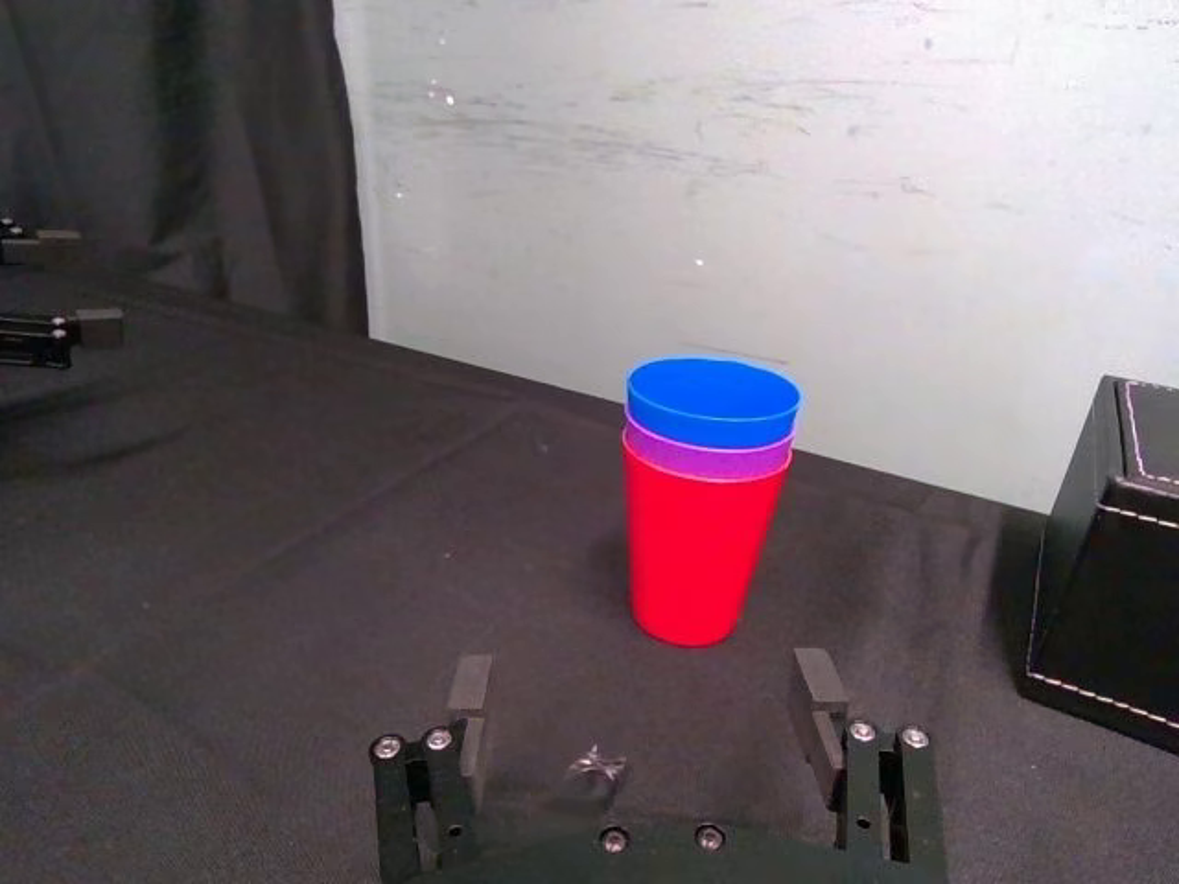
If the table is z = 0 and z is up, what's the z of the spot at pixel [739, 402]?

3.6 inches

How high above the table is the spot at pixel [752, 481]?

3.2 inches

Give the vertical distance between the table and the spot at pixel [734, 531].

2.3 inches

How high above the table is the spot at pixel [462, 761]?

3.4 inches

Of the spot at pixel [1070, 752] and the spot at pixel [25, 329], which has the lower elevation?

the spot at pixel [1070, 752]

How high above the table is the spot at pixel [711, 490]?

3.1 inches

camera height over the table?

7.8 inches

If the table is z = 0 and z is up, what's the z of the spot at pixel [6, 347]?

3.2 inches

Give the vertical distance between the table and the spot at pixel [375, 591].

0.0 inches

